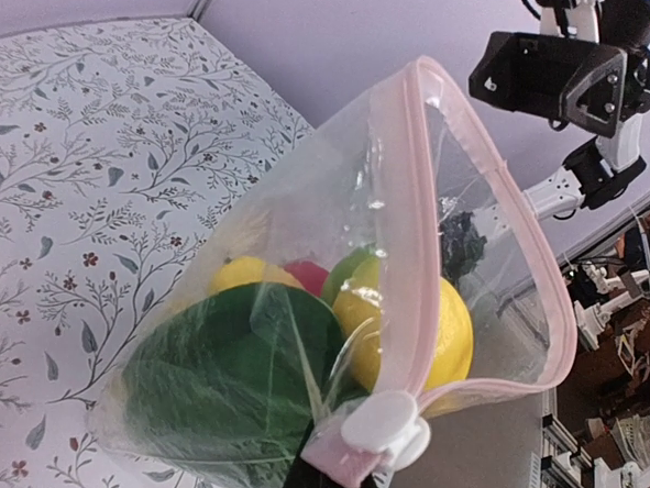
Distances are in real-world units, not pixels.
The straight-line distance between pixel (544, 187) and pixel (77, 146) is 66.6 cm.
The real-world distance between pixel (21, 261) and pixel (605, 378) is approximately 406.3 cm.
The estimated distance from pixel (626, 115) to pixel (233, 63) is 71.3 cm.
The depth of pixel (544, 187) is 51.8 cm.
The range from the camera to pixel (233, 63) is 72.0 cm.
